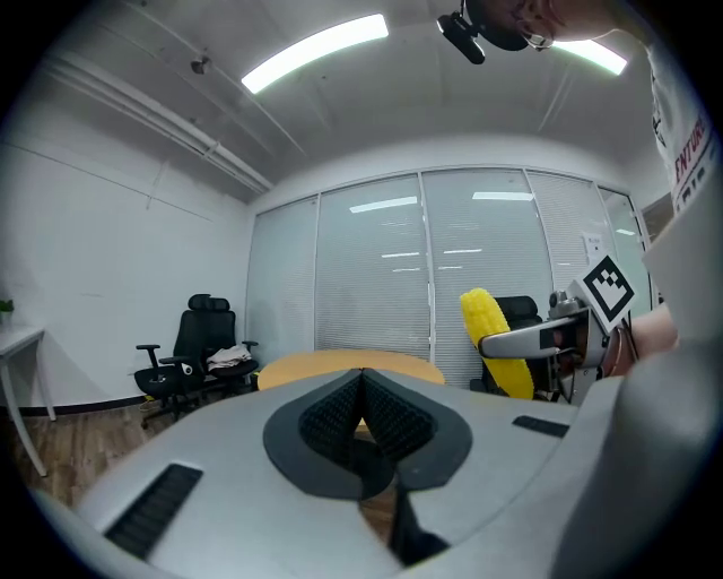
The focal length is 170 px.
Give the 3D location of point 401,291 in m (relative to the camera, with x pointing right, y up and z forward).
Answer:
(0.341, -0.037, 1.403)

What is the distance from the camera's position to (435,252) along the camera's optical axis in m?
1.345

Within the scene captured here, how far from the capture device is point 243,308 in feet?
6.668

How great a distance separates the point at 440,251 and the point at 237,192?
2.862 metres

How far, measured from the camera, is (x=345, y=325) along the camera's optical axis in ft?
5.034

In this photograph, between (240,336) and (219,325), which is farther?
(240,336)

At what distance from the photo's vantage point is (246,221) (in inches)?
87.77

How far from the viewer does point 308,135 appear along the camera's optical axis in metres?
2.013

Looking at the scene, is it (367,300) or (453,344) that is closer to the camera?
(453,344)

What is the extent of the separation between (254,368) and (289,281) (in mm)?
1048

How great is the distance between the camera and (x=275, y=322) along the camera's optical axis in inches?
71.59

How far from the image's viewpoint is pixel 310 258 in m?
1.746

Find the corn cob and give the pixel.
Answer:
(484,313)

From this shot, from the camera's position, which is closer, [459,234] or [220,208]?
[459,234]

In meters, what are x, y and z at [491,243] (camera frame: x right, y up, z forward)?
(1.094, 0.361, 1.197)

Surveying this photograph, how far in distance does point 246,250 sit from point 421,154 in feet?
8.235

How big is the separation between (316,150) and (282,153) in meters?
0.678

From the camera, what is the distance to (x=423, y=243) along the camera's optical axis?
4.544ft
